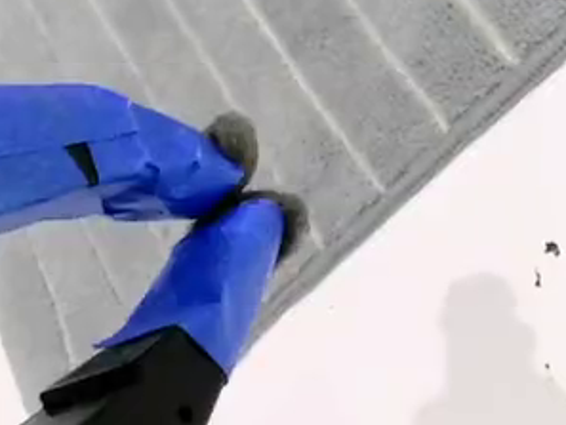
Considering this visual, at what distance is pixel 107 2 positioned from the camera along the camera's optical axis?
28.9 cm

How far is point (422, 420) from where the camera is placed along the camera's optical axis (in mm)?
231

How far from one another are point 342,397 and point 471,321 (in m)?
0.045

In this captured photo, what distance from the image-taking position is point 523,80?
0.680 feet

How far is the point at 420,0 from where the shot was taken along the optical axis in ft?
0.719

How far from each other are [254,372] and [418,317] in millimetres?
57

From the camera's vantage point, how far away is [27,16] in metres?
0.316

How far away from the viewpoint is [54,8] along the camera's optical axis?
12.05 inches

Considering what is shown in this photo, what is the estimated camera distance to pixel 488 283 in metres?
0.219

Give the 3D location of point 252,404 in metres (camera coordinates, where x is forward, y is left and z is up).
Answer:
(0.262, 0.009, -0.056)

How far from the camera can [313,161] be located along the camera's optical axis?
0.243 m

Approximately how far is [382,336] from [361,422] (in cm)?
2.4

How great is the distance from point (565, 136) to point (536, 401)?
65 mm

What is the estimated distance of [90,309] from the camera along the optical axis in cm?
29.6

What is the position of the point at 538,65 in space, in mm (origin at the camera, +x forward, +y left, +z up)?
(205, -62, 36)

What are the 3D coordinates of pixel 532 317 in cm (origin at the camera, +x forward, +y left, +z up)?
(21.3, -6.2, -2.6)
